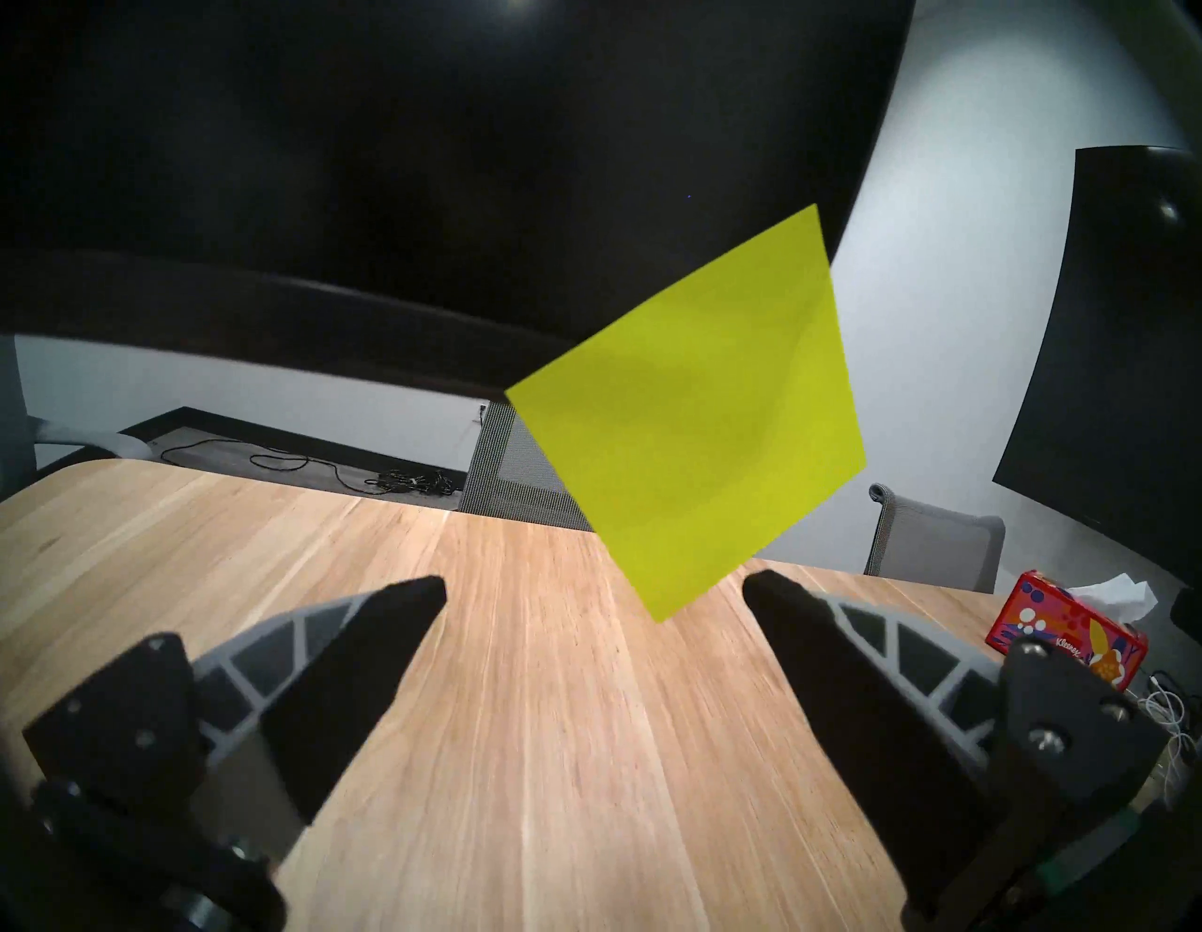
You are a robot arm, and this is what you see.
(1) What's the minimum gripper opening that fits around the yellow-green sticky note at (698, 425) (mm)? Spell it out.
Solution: Seventy-four millimetres.
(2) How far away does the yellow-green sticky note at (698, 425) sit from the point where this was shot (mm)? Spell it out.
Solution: One hundred three millimetres.
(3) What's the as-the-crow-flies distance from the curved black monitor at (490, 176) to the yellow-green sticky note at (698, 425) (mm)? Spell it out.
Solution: Sixty-five millimetres.
